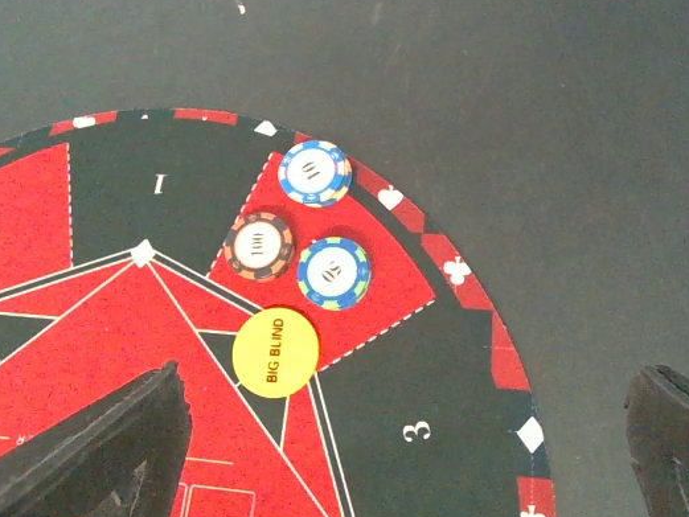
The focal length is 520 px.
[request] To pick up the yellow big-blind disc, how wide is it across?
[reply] 4.8cm
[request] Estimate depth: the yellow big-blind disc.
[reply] 28.7cm
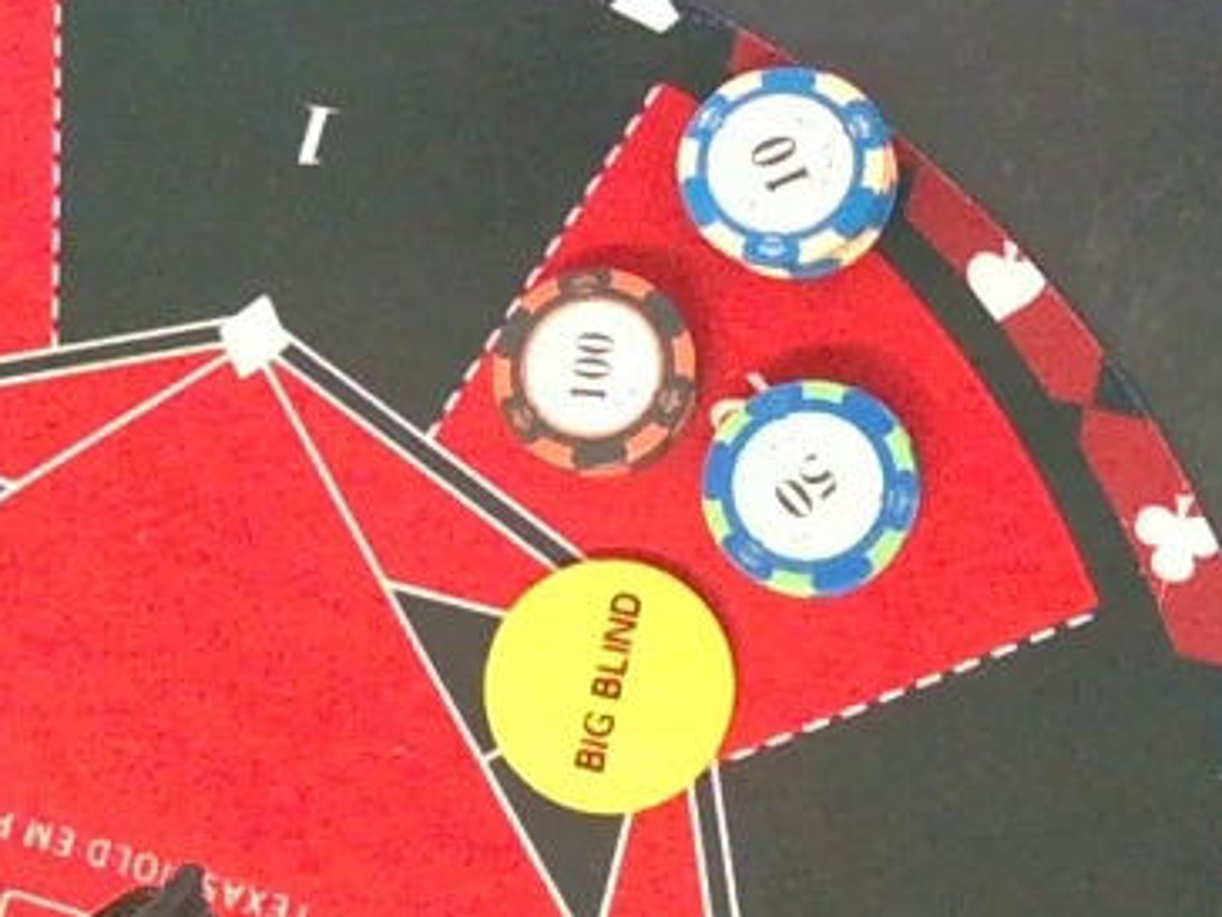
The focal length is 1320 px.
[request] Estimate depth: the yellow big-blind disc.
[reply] 25.4cm
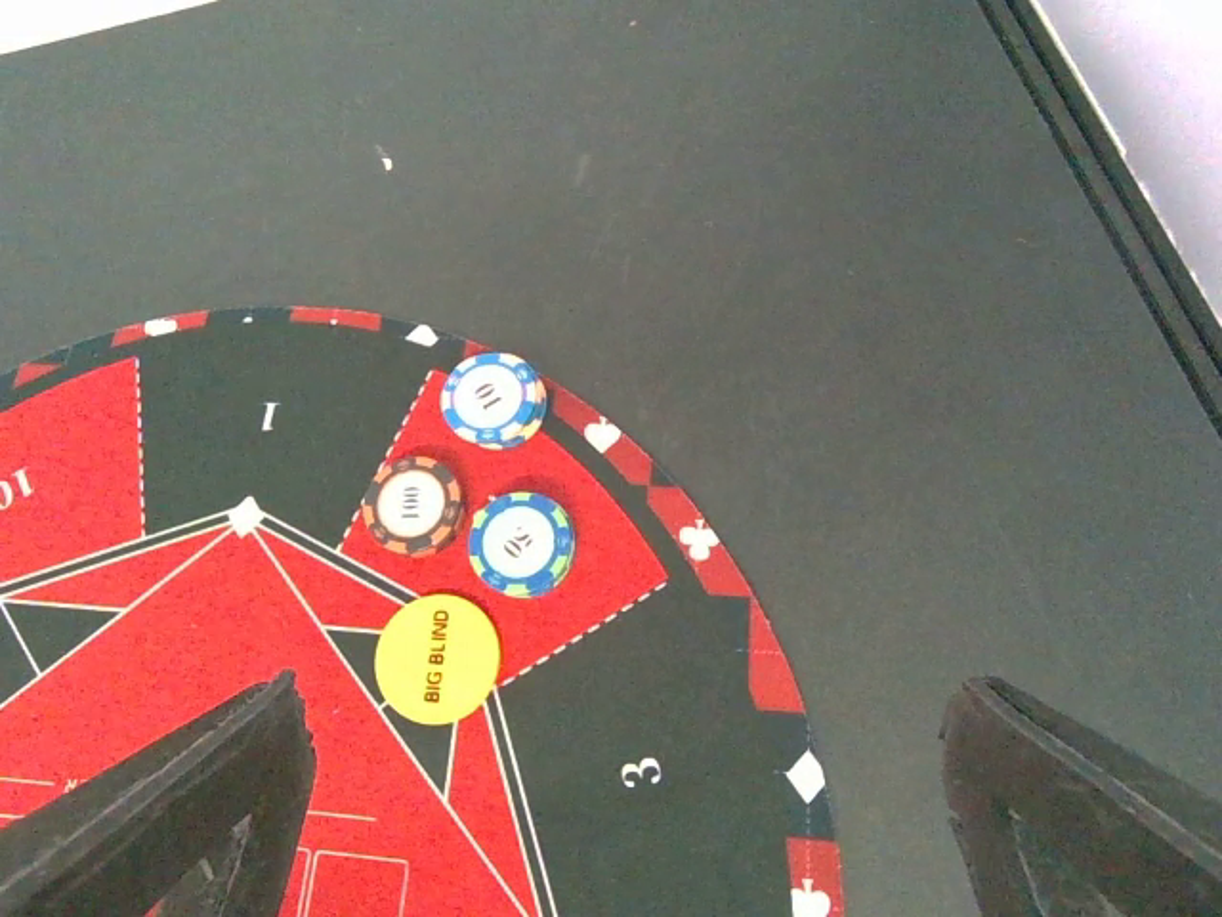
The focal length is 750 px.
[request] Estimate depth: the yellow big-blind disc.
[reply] 28.7cm
